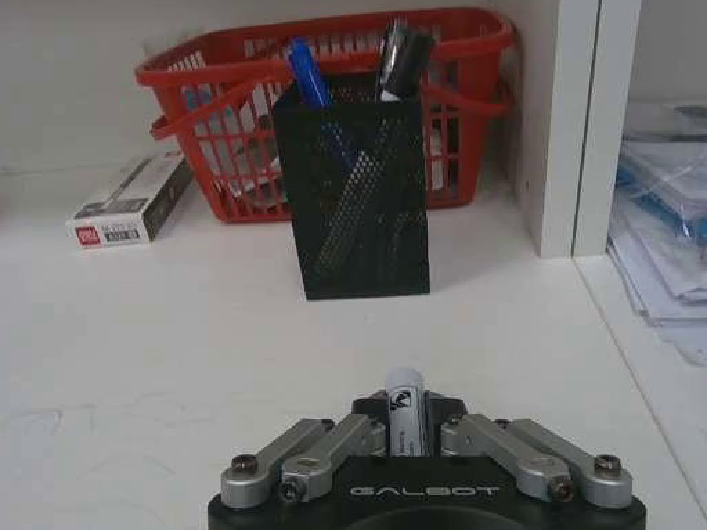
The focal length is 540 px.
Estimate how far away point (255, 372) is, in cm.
26.4
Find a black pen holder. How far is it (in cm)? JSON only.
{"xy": [350, 155], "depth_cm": 26.1}
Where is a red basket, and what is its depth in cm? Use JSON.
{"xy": [217, 83], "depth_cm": 32.8}
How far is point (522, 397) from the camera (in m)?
0.233
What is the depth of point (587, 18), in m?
0.252
